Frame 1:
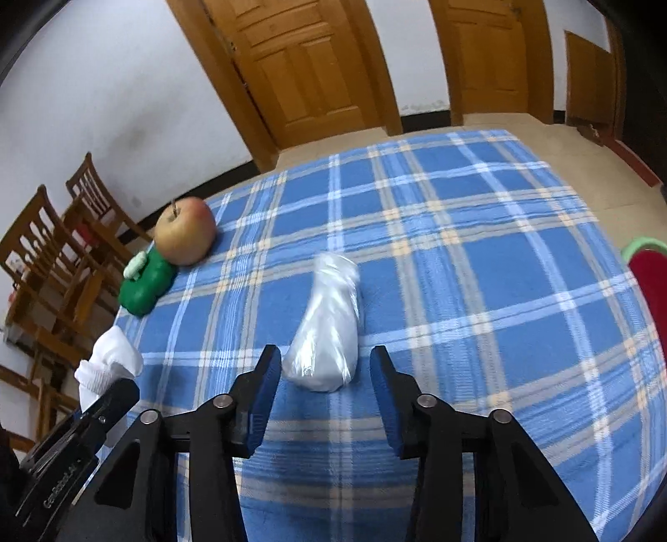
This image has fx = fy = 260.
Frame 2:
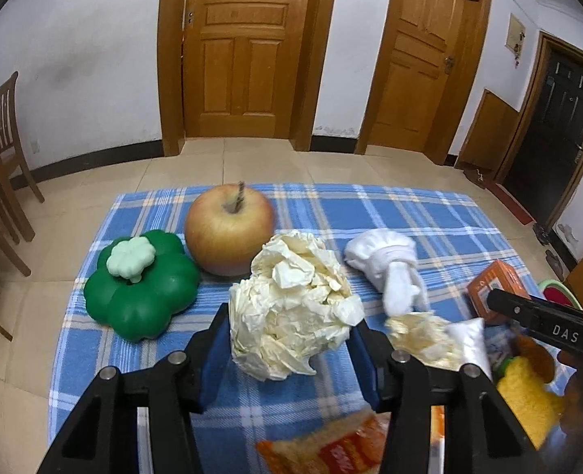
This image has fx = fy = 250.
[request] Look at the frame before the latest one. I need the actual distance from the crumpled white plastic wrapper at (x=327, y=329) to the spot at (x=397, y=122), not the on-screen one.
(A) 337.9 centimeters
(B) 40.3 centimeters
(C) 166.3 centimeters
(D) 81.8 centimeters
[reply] (C) 166.3 centimeters
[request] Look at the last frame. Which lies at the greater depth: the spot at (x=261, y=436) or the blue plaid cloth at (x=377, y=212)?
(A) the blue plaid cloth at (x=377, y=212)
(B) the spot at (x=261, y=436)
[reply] (A) the blue plaid cloth at (x=377, y=212)
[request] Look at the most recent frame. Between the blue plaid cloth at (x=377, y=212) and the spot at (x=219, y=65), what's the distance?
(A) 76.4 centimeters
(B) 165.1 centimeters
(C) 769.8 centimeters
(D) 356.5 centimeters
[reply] (B) 165.1 centimeters
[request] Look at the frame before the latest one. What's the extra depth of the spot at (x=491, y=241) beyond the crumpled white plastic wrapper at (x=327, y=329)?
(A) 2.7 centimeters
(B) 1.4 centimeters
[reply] (A) 2.7 centimeters
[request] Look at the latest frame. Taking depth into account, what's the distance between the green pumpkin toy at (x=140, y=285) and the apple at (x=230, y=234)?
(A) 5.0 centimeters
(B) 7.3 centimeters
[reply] (B) 7.3 centimeters
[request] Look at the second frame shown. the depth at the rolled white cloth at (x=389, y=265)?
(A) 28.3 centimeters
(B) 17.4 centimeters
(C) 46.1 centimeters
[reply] (B) 17.4 centimeters
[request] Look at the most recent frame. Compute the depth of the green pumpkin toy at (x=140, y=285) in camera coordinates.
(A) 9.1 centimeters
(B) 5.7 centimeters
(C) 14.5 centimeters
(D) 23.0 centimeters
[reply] (C) 14.5 centimeters
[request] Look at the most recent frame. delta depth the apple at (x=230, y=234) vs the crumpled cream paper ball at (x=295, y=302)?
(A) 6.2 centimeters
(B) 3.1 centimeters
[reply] (A) 6.2 centimeters
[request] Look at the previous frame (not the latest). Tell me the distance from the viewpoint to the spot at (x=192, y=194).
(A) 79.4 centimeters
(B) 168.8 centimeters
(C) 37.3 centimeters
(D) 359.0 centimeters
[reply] (B) 168.8 centimeters
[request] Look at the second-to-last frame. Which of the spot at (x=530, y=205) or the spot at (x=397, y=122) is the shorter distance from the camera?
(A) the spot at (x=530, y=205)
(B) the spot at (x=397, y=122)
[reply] (A) the spot at (x=530, y=205)
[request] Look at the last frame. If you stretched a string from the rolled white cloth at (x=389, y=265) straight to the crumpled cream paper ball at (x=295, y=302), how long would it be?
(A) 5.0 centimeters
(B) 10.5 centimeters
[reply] (B) 10.5 centimeters
